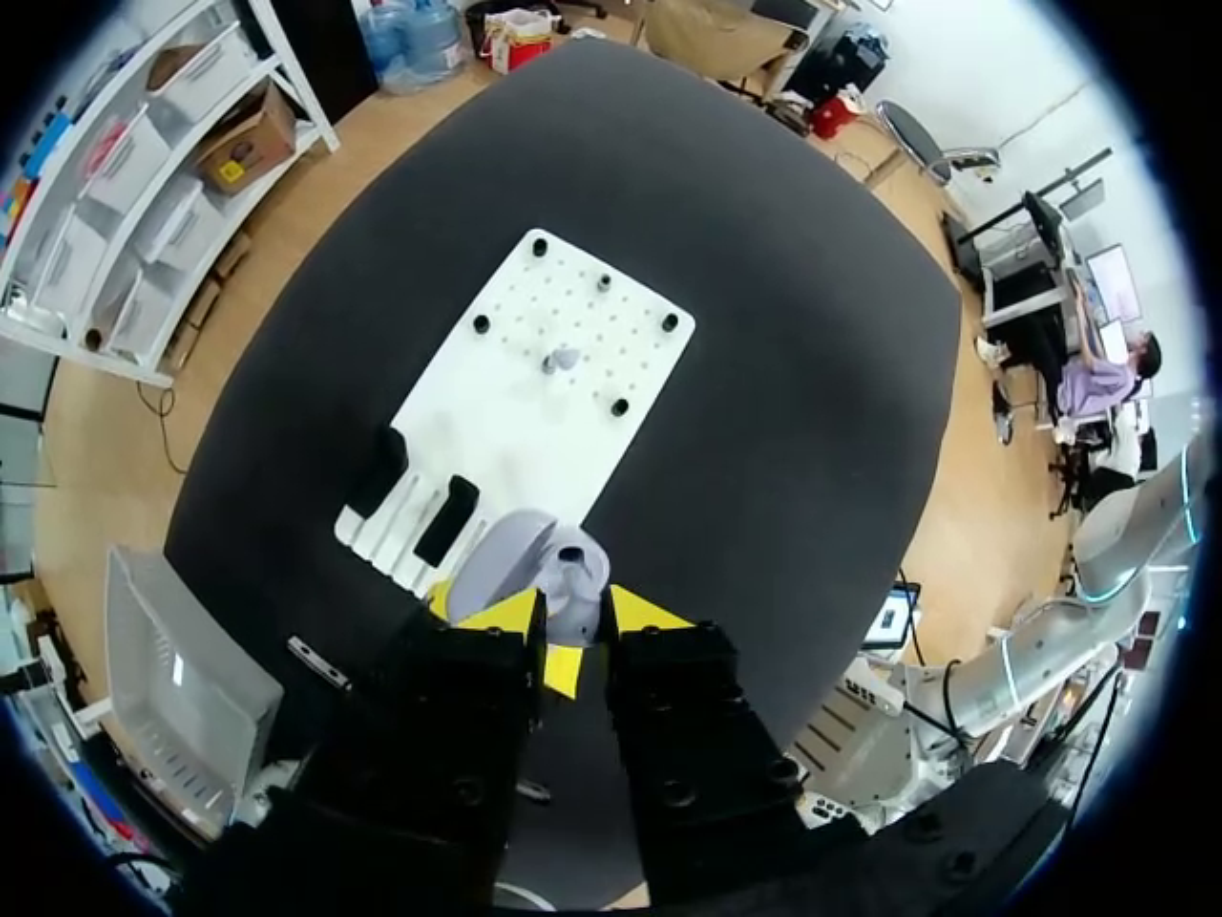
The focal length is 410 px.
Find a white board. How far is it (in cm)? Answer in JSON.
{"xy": [537, 438], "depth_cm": 28.8}
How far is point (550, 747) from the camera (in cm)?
27.3
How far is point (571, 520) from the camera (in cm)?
28.6
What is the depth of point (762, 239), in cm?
33.1
